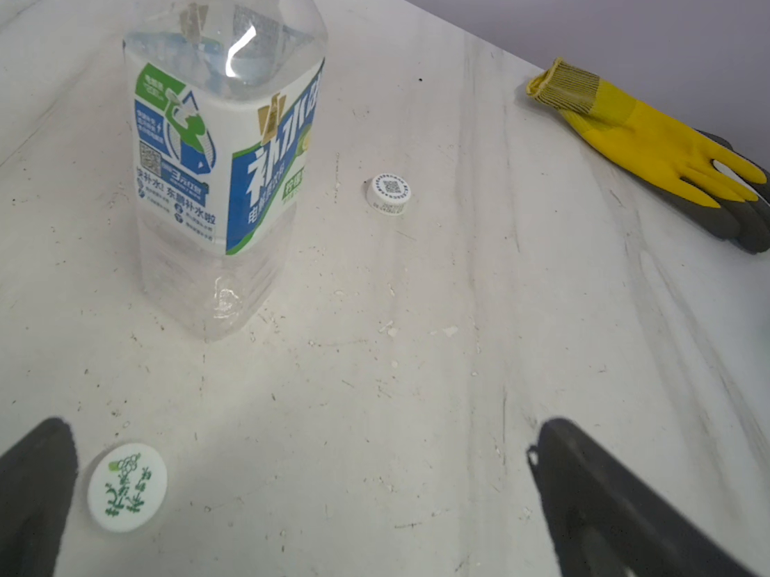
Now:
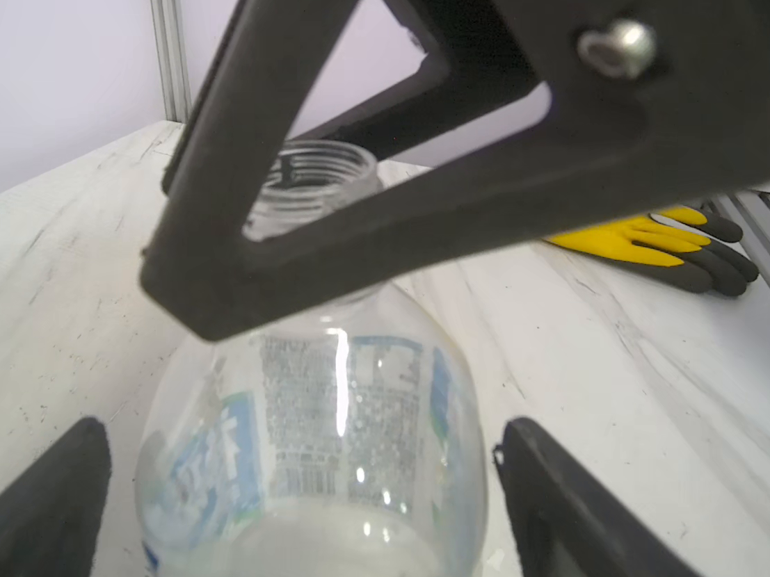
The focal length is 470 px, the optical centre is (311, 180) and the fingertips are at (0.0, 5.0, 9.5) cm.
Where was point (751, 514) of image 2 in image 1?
[677, 417]
